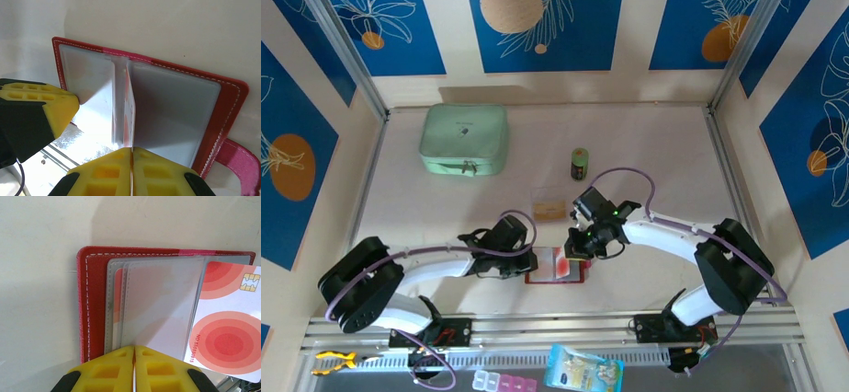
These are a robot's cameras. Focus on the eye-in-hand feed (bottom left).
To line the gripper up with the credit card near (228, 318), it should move 7 cm to the right and 1 cm up.
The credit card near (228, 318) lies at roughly 11 cm from the camera.
